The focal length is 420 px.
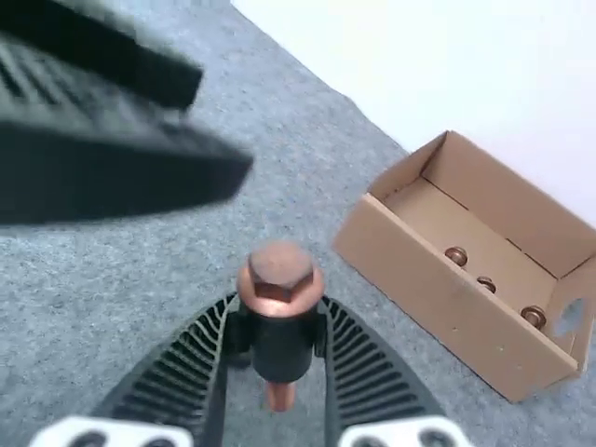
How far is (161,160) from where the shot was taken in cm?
10.6

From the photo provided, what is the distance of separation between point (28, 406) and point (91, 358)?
37mm

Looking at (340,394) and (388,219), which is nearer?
(340,394)

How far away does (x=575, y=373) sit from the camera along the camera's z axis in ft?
0.91

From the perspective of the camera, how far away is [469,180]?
1.514 feet

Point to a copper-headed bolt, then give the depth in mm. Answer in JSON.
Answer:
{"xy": [277, 280], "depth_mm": 107}

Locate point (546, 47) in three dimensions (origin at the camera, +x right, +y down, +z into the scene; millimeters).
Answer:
(229, -169, 402)

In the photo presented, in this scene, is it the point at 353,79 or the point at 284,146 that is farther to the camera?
the point at 353,79

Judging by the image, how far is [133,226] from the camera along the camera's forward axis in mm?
311

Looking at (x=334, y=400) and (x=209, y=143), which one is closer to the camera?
(x=334, y=400)

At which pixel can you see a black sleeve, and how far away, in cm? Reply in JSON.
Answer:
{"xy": [281, 345], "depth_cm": 11.8}

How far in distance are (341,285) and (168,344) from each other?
0.25 meters

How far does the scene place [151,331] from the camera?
0.27 meters

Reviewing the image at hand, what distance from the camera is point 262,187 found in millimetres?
384

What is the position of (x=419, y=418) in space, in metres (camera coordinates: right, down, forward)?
(0.021, 0.036, 0.077)

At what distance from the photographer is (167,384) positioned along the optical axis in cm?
8.7

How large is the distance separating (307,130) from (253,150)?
8.0 centimetres

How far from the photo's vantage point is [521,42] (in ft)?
1.36
